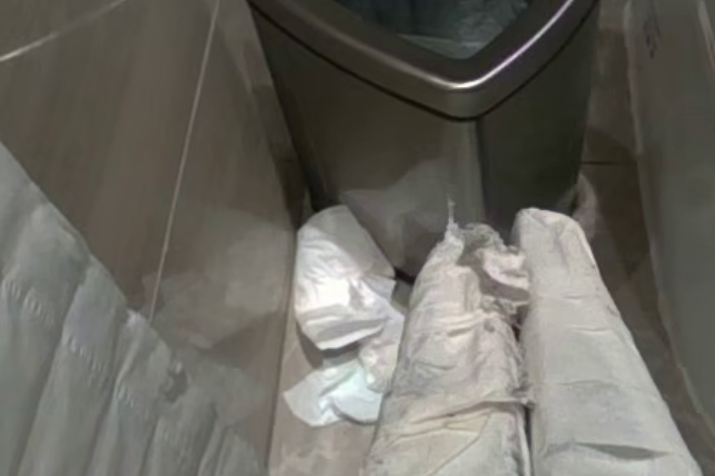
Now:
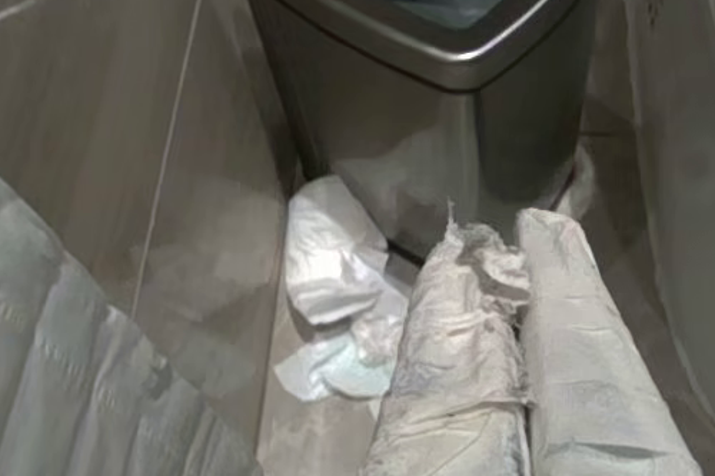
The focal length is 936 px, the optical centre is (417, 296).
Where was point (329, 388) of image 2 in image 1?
[338, 413]
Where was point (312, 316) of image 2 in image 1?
[320, 342]
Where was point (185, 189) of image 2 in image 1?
[197, 216]
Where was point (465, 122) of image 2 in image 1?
[468, 149]
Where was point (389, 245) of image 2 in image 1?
[396, 272]
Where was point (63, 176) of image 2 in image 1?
[82, 199]
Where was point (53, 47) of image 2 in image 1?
[73, 77]
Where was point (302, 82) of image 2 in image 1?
[310, 113]
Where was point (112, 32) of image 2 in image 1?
[128, 63]
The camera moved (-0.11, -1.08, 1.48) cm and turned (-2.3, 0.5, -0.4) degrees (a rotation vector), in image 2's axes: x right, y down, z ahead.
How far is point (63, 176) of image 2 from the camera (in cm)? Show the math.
Same point in image 1: (82, 199)
Lens distortion: small
Without the rotation = (82, 199) rotated by (2.3, -0.5, 0.4) degrees = (72, 158)
Disparity in y = 158 - 176 = -18 px
Pixels from centre = 158 - 296 = -138 px
Depth = (focal length * move down - pixels from centre * move ahead) / disparity = (936 * (-1.08) - (-138) * 1.48) / (-18) = (-1010.88 - (-204.24)) / (-18) = -806.64 / (-18) = 44.8 cm
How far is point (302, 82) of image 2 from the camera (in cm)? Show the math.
Same point in image 1: (310, 113)
Lens distortion: small
Without the rotation = (310, 113) rotated by (2.3, -0.5, 0.4) degrees = (302, 73)
Disparity in y = 73 - 82 = -9 px, too small to triangulate
Depth ≈ 69.8 cm
